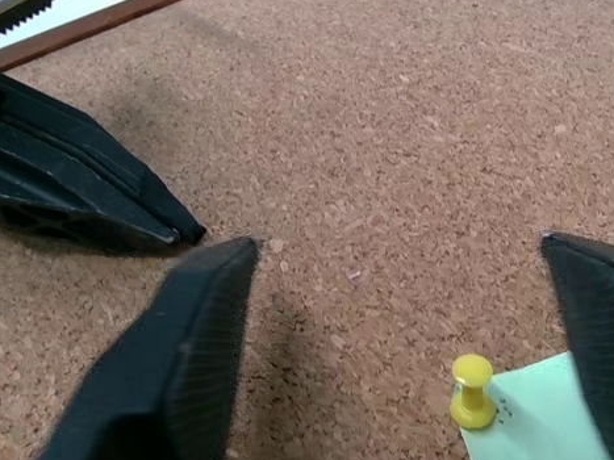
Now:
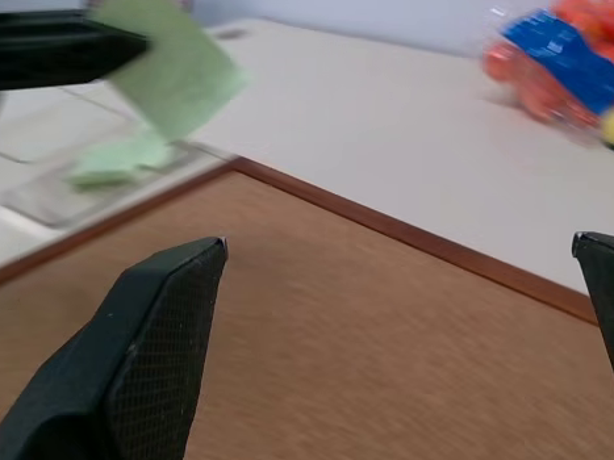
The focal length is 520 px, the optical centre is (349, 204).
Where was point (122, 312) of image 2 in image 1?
on the gripper
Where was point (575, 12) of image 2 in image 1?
out of view
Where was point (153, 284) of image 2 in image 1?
on the gripper
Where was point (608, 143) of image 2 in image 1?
out of view
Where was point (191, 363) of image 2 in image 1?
on the gripper
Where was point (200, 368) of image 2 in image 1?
on the gripper
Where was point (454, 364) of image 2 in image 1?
out of view
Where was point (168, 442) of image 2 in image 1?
on the gripper
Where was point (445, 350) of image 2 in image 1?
out of view
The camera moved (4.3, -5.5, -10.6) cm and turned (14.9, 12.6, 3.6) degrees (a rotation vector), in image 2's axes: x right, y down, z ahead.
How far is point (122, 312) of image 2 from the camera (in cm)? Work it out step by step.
Match in image 1: it moves with the camera, so can't triangulate
Depth by eye: about 6.9 cm
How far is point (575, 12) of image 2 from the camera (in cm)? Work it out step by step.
Match in image 1: out of view, so can't triangulate
Depth by eye: about 54.7 cm
